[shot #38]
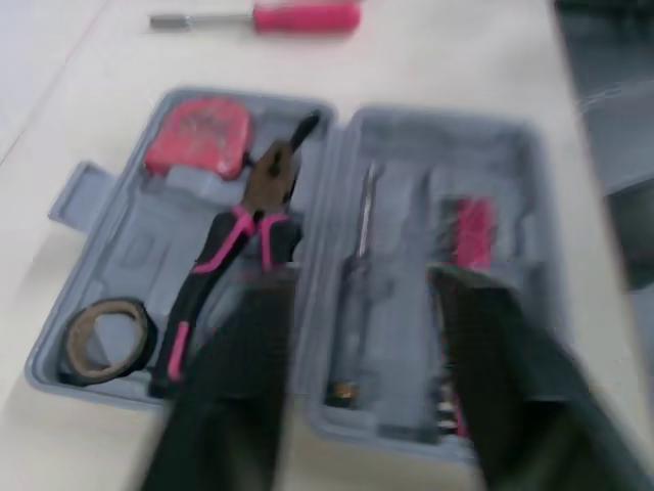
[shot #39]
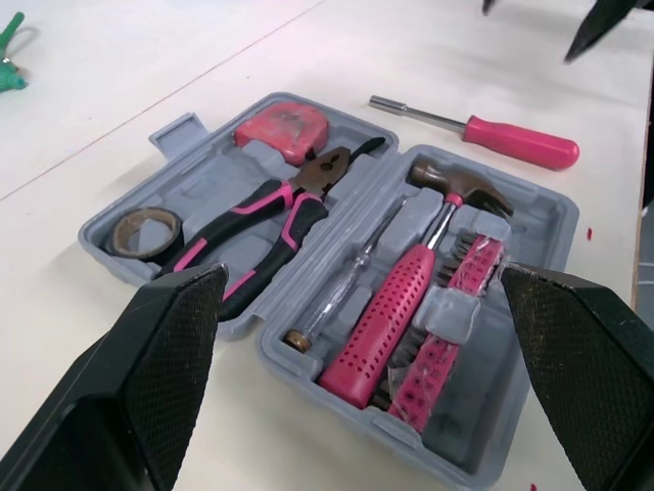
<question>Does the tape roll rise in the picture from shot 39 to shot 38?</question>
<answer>no</answer>
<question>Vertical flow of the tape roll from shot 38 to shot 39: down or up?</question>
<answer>up</answer>
